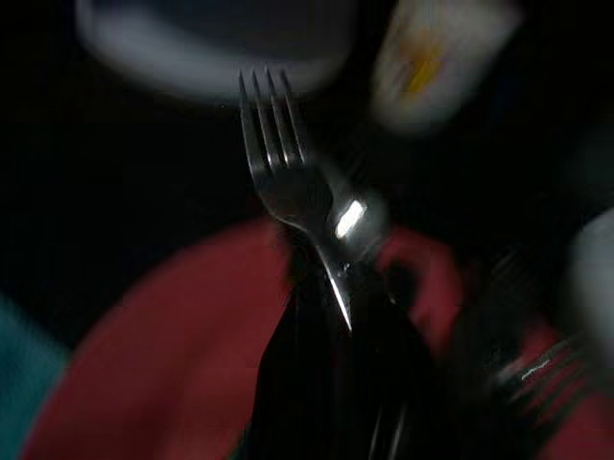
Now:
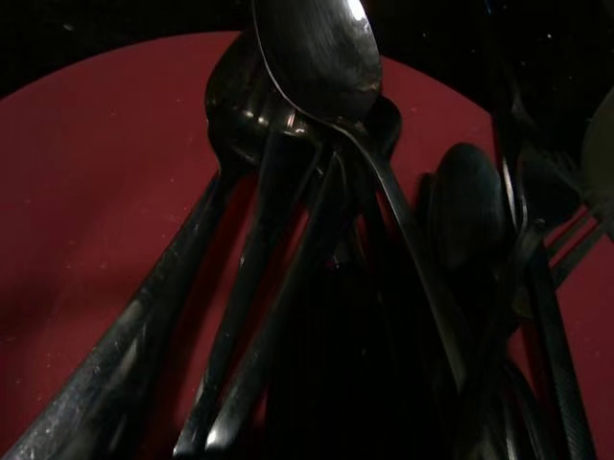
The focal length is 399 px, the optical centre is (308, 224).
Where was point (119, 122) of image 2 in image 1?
[224, 284]
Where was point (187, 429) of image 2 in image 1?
on the gripper
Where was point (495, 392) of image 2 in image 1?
on the gripper
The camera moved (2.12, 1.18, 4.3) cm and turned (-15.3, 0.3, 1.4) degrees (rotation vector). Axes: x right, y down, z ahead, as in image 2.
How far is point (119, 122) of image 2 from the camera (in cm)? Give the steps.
Match in image 1: (224, 284)
Lens distortion: small
With the camera's turn undone = (224, 284) rotated by (15.3, -0.3, -1.4) degrees = (222, 179)
Disparity in x = 222 − 119 = 103 px
Pixels from centre = 222 − 308 = -86 px
Depth = (focal length × move right − pixels from centre × move ahead) / disparity = (399 × 2.12 − (-86) × 4.3) / 103 = (845.88 − (-369.8)) / 103 = 1215.68 / 103 = 11.8 cm
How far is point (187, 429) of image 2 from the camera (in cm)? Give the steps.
Match in image 1: it moves with the camera, so can't triangulate
Depth ≈ 7.8 cm
